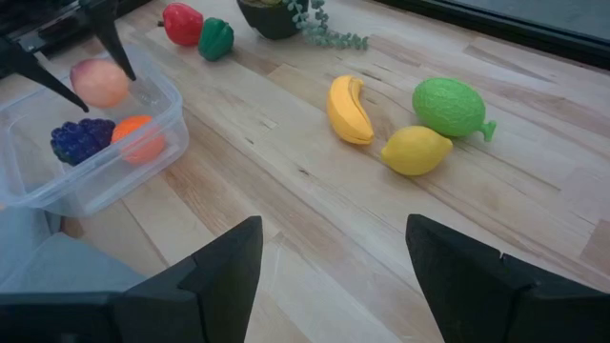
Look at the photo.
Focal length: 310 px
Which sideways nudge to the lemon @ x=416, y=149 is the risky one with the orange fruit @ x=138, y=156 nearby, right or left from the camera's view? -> left
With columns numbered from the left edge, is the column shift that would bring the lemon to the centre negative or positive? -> negative
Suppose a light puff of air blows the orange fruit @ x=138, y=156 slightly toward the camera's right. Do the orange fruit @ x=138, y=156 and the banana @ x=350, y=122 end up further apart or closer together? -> closer together
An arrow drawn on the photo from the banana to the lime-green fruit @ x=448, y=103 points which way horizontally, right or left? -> right
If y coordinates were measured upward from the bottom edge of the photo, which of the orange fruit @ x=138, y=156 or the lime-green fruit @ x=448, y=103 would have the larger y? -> the lime-green fruit
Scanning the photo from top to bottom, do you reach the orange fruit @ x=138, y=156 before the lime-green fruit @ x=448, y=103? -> no
